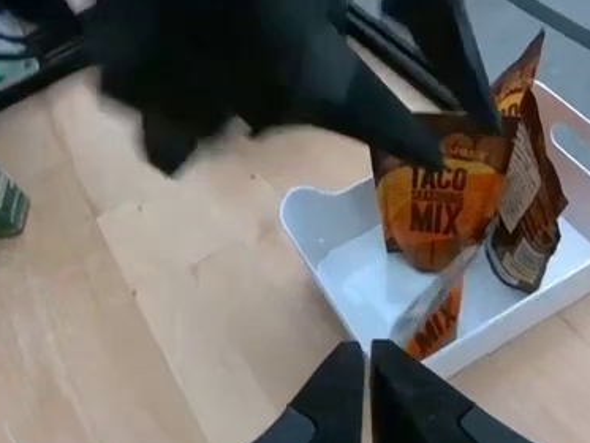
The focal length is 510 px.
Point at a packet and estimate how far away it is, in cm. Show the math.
Pixel: (435, 204)
Edge pixels: (374, 184), (499, 198)
Size in the image = sqrt((499 - 374)**2 + (198 - 184)**2) = 126 px
Actual size ~ 7.7 cm
Distance = focal length * actual size / size in the image = 510 * 7.7 / 126 = 31.2 cm
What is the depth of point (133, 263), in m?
0.413
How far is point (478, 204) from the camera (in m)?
0.318
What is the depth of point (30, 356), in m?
0.384
